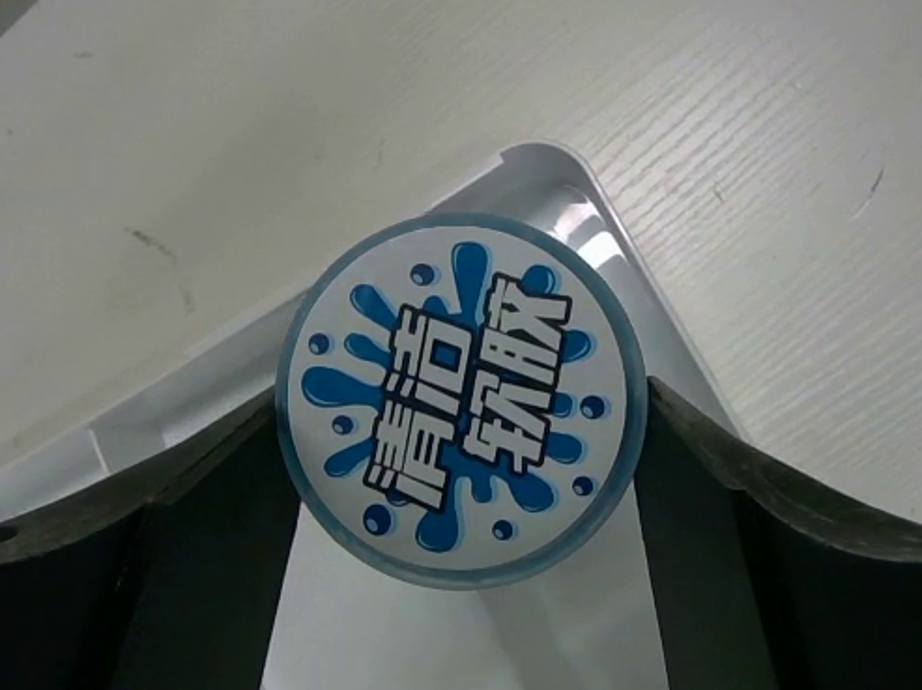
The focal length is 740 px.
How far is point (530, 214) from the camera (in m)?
0.246
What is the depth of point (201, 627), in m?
0.092
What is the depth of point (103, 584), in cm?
6.9
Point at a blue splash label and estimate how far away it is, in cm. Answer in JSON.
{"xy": [461, 369], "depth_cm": 12.6}
